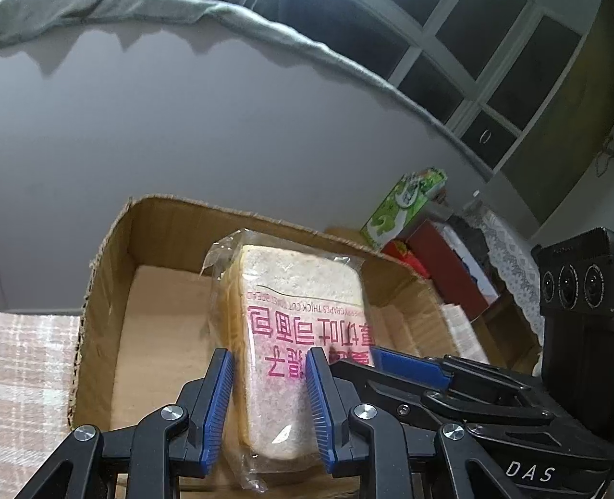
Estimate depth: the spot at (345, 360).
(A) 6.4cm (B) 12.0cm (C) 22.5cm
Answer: (B)
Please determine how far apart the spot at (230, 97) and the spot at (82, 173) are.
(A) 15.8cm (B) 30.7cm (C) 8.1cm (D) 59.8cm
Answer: (B)
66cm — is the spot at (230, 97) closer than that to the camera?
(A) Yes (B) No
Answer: (A)
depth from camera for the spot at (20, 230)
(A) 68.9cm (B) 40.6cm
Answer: (B)
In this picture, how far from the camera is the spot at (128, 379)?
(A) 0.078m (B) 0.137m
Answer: (B)
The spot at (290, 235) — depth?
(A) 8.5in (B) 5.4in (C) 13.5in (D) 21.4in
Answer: (A)
